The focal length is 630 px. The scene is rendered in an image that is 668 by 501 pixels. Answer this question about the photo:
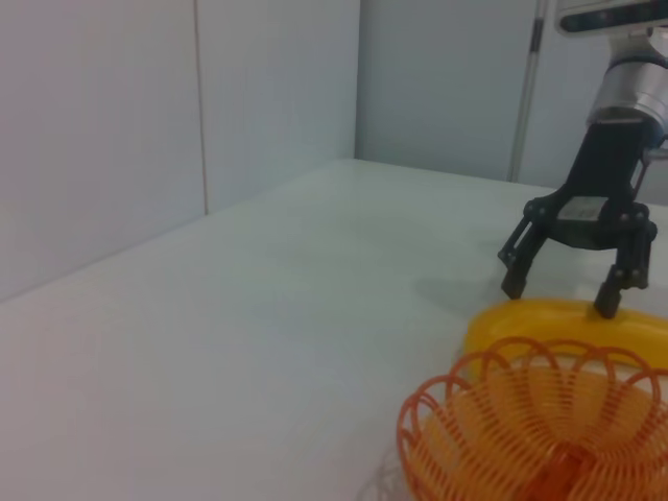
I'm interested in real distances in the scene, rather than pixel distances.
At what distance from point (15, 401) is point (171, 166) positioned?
0.298 metres

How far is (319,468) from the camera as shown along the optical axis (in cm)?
32.8

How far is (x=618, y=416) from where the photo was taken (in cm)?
34.7

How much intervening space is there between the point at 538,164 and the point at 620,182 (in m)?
0.457

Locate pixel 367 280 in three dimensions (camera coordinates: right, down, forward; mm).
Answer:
(35, 23, 544)

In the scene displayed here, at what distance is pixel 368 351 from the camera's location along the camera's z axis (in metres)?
0.436

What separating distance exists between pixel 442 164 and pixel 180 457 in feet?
2.274

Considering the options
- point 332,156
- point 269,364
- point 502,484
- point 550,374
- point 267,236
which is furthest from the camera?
point 332,156

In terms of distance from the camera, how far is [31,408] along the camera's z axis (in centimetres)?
36.8

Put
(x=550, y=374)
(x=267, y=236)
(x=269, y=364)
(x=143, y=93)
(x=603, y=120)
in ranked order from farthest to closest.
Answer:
(x=267, y=236) → (x=143, y=93) → (x=603, y=120) → (x=269, y=364) → (x=550, y=374)

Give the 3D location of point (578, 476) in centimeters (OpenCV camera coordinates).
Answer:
(12.5, 11.1, 31.8)

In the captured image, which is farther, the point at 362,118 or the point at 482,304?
the point at 362,118

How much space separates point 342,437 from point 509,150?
2.091ft

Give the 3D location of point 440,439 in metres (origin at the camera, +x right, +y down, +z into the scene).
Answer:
(0.056, 0.092, 0.316)

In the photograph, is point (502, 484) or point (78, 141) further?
point (78, 141)

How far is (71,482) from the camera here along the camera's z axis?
31.4 cm

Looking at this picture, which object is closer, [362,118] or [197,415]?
[197,415]

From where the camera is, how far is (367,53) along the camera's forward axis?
3.051ft

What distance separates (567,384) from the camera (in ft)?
1.176

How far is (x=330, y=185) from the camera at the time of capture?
2.662ft

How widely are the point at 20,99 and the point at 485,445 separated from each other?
1.271 feet

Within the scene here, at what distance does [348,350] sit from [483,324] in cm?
9.3

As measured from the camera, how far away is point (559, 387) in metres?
0.358
